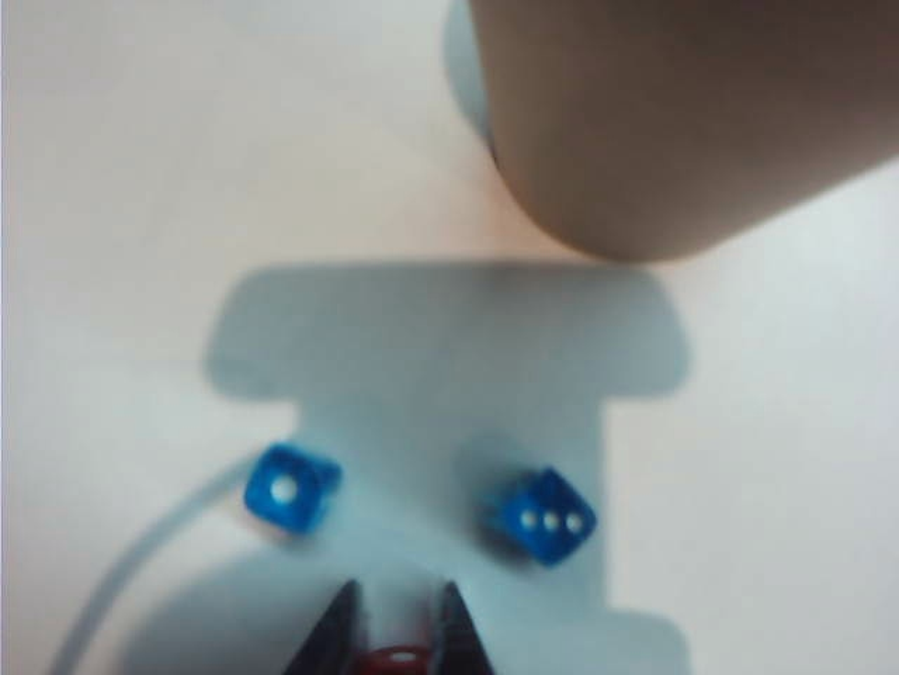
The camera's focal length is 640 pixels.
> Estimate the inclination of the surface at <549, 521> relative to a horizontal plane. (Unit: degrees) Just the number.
6
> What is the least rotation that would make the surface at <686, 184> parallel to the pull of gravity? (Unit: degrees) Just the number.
6
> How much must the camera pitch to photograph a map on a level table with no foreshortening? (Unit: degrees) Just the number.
9
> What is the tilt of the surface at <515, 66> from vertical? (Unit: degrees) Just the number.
7
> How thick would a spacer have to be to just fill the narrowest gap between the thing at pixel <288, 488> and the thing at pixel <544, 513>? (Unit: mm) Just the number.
26
